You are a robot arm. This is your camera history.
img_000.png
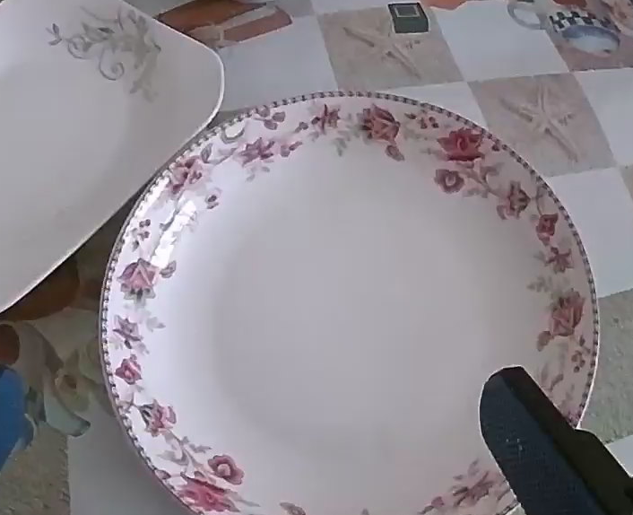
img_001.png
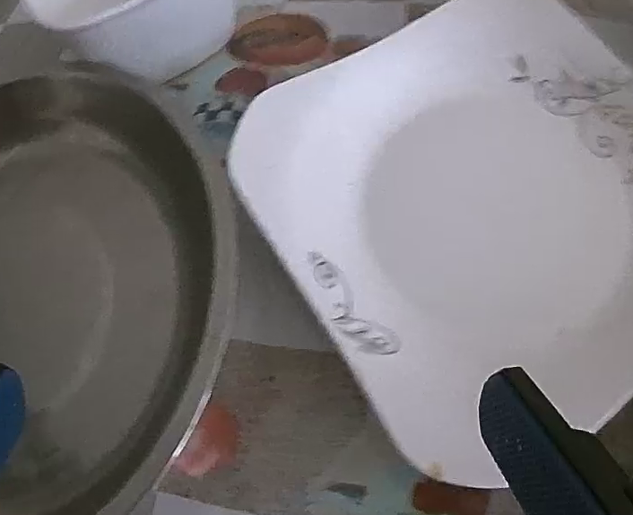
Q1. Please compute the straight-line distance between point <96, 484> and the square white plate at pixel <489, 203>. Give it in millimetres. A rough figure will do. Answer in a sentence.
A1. The real-world distance between point <96, 484> and the square white plate at pixel <489, 203> is approximately 180 millimetres.

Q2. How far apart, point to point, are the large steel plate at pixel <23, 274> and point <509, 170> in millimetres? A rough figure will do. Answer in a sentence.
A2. A straight line from the large steel plate at pixel <23, 274> to point <509, 170> would be 213 millimetres long.

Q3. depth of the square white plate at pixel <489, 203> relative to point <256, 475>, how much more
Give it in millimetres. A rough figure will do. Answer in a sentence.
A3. Seen from the camera, the square white plate at pixel <489, 203> lies further off than point <256, 475> by about 28 millimetres.

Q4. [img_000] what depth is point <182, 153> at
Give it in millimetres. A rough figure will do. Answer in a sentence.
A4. In camera coordinates, point <182, 153> has a depth of 206 millimetres.

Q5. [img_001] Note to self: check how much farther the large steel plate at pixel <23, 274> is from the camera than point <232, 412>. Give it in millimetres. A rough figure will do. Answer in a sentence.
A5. Depth-wise, the large steel plate at pixel <23, 274> exceeds point <232, 412> by 35 millimetres.

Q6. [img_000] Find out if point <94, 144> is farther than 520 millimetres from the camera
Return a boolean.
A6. False

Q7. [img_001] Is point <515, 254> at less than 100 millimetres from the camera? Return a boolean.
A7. False

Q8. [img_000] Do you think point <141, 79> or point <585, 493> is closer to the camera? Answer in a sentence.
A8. Weighing point <141, 79> against point <585, 493> for camera distance, the nearer is point <585, 493>.

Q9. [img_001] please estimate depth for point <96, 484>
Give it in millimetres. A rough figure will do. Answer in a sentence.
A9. The distance from the camera to point <96, 484> is 178 millimetres.

